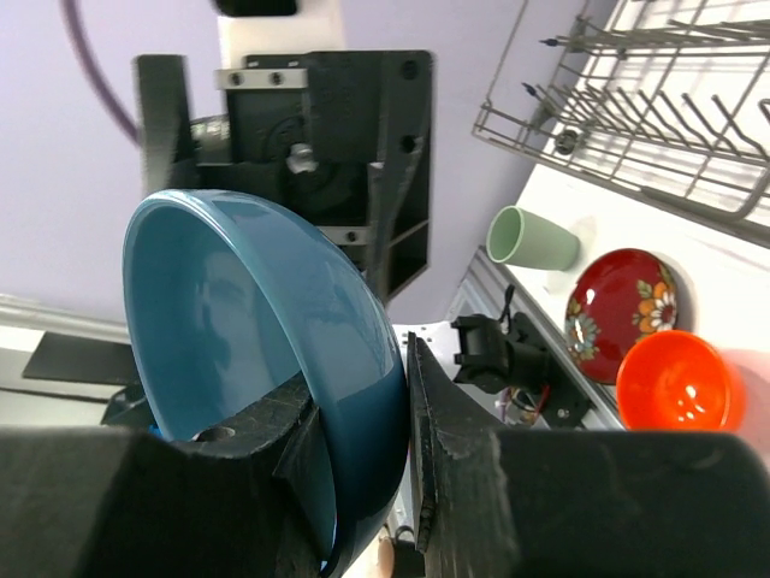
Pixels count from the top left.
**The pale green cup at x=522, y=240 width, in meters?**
0.069

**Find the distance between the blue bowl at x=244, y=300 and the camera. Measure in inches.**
6.9

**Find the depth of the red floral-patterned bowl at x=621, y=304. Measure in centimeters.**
54.8

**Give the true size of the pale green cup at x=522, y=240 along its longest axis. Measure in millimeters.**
125

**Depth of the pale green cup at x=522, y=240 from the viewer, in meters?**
0.597

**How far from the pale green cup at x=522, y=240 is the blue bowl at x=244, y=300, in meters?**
0.479

